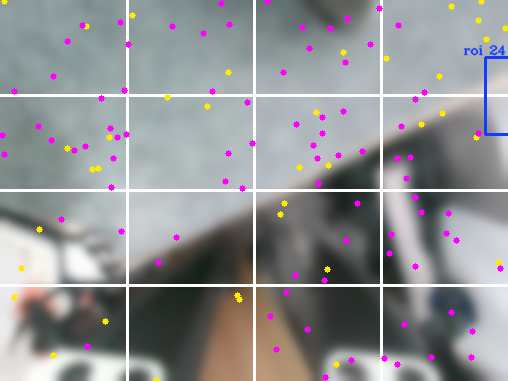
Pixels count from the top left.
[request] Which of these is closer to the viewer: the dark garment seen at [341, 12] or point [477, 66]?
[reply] The dark garment seen at [341, 12]
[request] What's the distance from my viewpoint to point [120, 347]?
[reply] ~7.9 cm
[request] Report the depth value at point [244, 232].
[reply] ~120.9 cm
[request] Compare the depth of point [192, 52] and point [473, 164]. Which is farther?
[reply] Point [473, 164]
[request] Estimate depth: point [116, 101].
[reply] ~22.2 cm
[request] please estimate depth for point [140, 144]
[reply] ~23.3 cm
